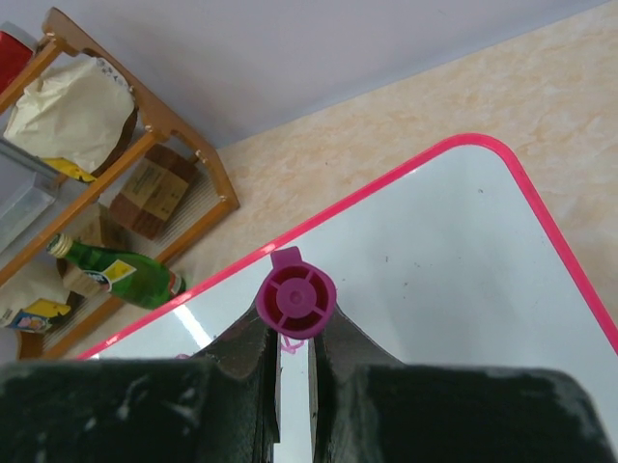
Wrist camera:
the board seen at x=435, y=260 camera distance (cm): 20
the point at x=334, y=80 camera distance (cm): 58
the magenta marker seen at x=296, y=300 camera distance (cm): 8
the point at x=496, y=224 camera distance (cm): 19
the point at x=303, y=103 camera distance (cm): 62
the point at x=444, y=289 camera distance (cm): 20
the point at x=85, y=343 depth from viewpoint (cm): 64
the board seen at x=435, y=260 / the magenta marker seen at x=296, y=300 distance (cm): 13
